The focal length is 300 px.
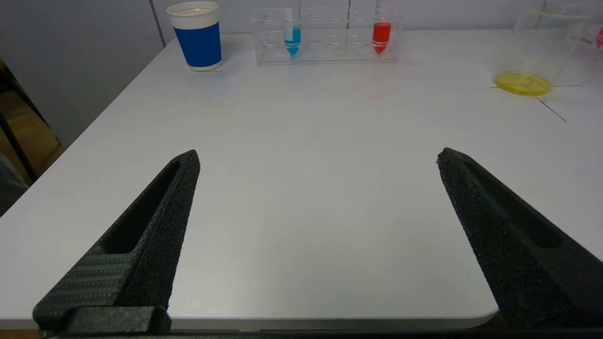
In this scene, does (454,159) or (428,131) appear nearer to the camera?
(454,159)

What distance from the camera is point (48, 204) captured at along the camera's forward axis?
303 millimetres

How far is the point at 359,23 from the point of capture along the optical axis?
0.65m

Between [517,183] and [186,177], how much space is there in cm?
32.7

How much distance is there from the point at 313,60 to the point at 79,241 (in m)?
0.43

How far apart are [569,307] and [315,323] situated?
0.18m

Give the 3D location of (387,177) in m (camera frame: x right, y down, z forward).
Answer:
(0.093, 0.011, 0.315)

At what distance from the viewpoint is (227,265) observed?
0.25 m

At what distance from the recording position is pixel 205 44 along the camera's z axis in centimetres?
48.5

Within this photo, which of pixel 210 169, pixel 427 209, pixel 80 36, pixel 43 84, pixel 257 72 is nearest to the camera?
pixel 427 209

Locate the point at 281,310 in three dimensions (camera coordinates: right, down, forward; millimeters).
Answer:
(-12, 103, 217)

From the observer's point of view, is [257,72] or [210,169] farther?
[257,72]

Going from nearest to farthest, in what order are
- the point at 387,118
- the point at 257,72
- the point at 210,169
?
the point at 210,169, the point at 387,118, the point at 257,72

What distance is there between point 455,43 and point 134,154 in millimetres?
599

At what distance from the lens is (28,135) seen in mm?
1580

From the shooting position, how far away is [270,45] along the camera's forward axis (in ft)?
1.84

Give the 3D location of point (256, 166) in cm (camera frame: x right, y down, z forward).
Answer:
(-4.6, -0.1, 33.3)

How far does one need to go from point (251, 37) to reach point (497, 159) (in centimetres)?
51.7

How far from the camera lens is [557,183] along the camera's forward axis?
0.30 meters

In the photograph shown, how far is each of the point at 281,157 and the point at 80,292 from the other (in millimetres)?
281

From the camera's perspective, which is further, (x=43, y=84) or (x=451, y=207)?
(x=43, y=84)

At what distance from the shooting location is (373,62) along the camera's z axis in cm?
53.0

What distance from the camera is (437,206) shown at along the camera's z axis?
0.934ft
